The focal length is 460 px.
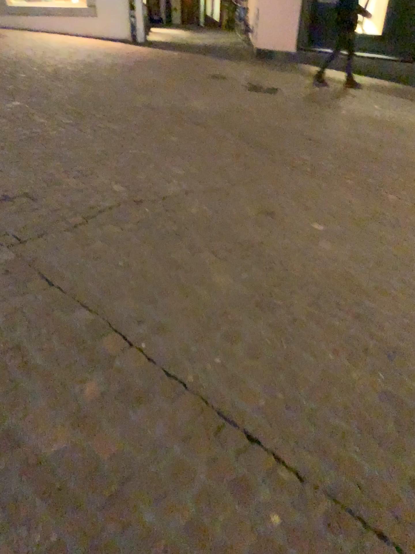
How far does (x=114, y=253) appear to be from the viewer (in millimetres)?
2395

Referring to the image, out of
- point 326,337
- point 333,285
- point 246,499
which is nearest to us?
point 246,499

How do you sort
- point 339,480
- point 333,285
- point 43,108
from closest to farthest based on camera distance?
point 339,480 → point 333,285 → point 43,108

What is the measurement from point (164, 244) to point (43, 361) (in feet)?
3.47

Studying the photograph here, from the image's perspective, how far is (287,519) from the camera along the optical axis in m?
1.29

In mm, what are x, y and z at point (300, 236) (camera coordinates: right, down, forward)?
(593, -222, 2908)

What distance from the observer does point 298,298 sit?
89.6 inches

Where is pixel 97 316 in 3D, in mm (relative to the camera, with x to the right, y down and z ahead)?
(-459, 188, 1933)

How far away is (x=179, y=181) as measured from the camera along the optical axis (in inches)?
135

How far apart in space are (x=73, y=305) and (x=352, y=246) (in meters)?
1.76

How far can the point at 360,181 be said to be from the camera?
13.5 ft

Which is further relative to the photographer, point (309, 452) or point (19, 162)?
point (19, 162)

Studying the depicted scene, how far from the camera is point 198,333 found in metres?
1.94

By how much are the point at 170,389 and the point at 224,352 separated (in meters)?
0.31

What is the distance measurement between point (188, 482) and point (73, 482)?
12.8 inches

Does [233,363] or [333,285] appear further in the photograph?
[333,285]

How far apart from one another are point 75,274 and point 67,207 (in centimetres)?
79

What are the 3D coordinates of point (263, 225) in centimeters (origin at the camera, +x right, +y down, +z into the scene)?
(37, -30, 297)

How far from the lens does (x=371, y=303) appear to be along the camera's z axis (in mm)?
2332

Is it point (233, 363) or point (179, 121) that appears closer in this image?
point (233, 363)

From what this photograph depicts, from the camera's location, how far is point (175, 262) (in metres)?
2.41

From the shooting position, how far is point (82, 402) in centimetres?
155

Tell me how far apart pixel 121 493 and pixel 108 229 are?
161 cm
